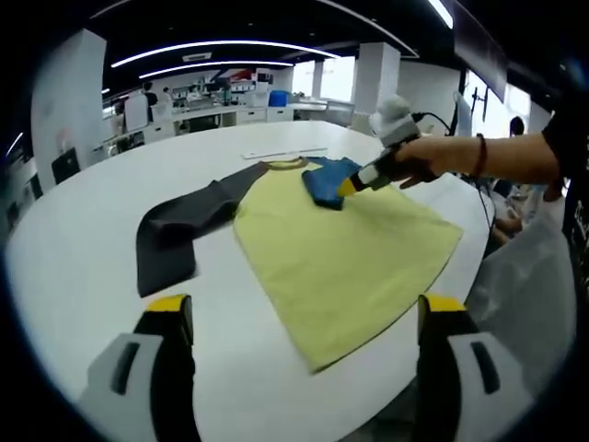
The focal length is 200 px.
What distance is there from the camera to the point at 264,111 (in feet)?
7.351

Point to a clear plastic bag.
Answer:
[525,276]

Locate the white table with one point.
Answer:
(82, 257)

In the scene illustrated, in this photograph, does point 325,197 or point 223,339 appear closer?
point 223,339

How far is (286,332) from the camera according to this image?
15.9 cm

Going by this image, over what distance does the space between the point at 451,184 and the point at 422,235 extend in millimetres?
426

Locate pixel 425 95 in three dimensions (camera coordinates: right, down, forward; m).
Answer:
(3.043, -3.023, 3.378)

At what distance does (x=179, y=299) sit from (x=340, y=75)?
257.68 inches

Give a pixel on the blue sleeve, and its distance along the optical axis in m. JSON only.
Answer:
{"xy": [327, 181], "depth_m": 0.413}

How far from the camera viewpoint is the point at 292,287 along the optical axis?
0.202 meters

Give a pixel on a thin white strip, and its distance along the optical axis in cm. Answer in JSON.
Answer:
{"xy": [285, 153], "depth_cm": 58.0}

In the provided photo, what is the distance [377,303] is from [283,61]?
7673 mm

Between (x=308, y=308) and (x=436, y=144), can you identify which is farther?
(x=436, y=144)

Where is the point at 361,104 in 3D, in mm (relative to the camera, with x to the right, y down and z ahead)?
(1414, -2731, 3987)

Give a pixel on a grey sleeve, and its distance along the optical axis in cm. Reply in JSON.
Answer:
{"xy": [179, 230], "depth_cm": 23.6}

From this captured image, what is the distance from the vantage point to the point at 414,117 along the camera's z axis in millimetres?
245

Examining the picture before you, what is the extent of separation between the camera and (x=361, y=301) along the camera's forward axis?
191 mm

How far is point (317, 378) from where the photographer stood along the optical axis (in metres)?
0.123

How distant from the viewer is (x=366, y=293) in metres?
0.200

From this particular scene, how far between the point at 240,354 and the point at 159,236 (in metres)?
0.195

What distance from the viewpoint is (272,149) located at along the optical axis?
0.605 metres

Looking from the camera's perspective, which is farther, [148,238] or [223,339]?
[148,238]
